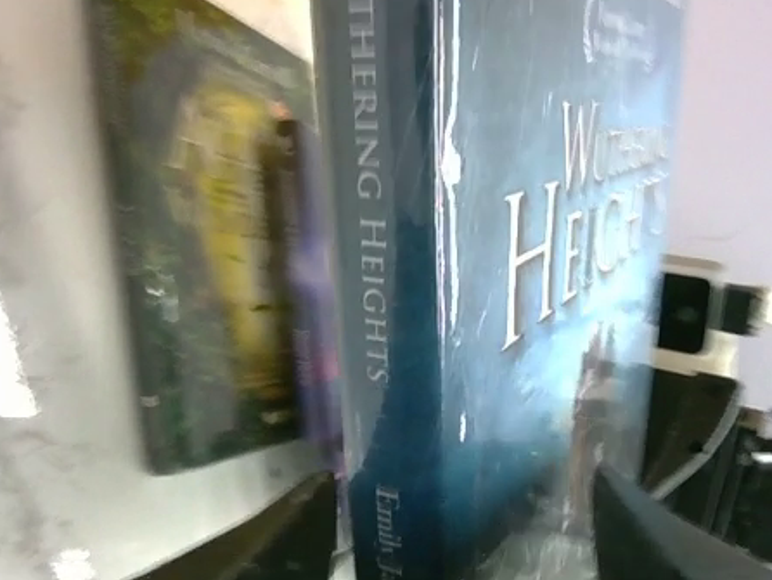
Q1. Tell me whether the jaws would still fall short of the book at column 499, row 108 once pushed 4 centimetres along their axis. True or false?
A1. False.

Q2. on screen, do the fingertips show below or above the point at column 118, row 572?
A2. In the image, the fingertips are above the point at column 118, row 572.

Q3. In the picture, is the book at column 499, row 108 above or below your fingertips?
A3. In the picture, the book at column 499, row 108 is above the fingertips.

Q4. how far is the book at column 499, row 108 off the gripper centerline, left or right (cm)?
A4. 0.7 centimetres right to line up with the book at column 499, row 108.

